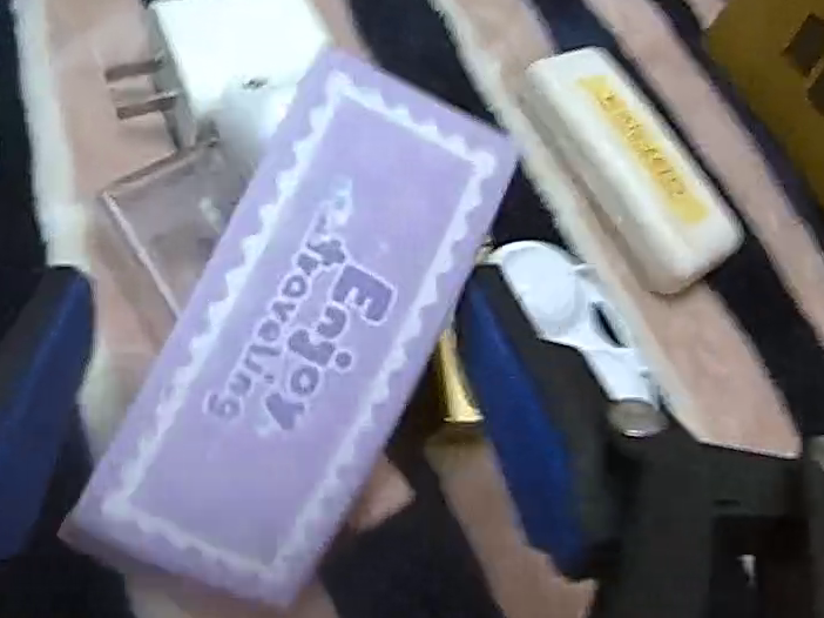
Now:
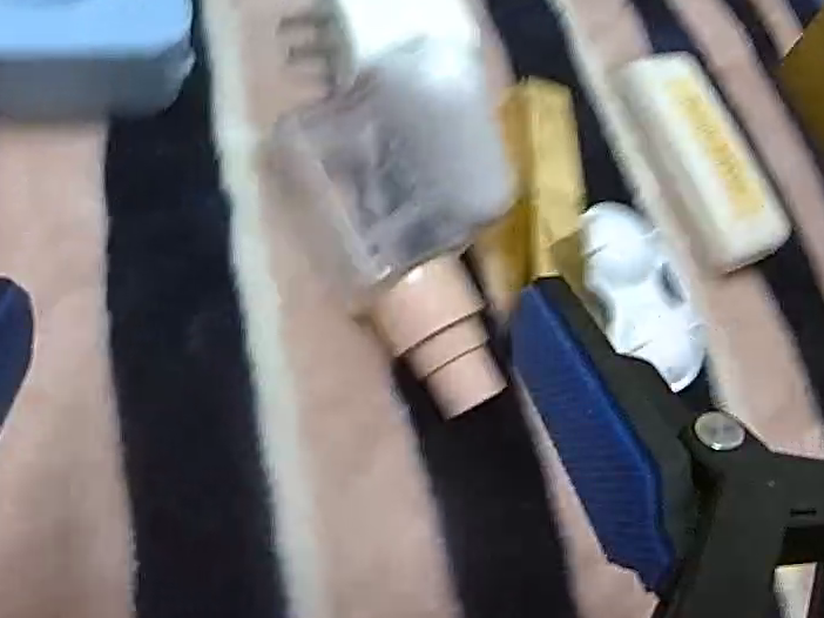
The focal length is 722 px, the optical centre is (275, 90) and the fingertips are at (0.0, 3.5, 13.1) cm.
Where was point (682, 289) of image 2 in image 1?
[623, 328]
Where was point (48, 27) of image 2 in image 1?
out of view
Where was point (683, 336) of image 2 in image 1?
[633, 381]
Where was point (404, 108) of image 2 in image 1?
[250, 159]
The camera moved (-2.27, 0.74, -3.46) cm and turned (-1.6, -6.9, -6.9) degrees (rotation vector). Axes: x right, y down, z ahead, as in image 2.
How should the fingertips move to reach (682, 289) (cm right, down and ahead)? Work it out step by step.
In image 1: (623, 328)
Lens distortion: large, but it has little effect on this depth
Without the rotation = (623, 328) rotated by (1.6, 6.9, 6.9) degrees = (700, 368)
Parallax in y = 368 − 289 = 79 px
Pixels from centre = 368 − 90 = 278 px
Depth = (focal length × move down − pixels from centre × move ahead) ÷ parallax = (722 × 0.74 − 278 × (-3.46)) ÷ 79 = (534.28 − (-961.88)) ÷ 79 = 1496.16 ÷ 79 = 18.9 cm
Right of the camera ≈ 12.4 cm
Down from the camera ≈ 6.1 cm
From the fingertips = (right, down, depth) − fingertips = (12.4, 6.1, 18.9) − (0.0, 3.5, 13.1) = (12.4, 2.6, 5.8) cm
Between the fingers? no
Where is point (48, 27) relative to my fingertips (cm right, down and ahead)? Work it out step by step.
In image 1: out of view, so can't triangulate
Depth by eye ≈ 18.3 cm
Right of the camera ≈ -6.0 cm
Down from the camera ≈ -1.6 cm
From the fingertips = (right, down, depth) − fingertips = (-6.0, -1.6, 18.3) − (0.0, 3.5, 13.1) = (-6.0, -5.1, 5.2) cm
Between the fingers? no
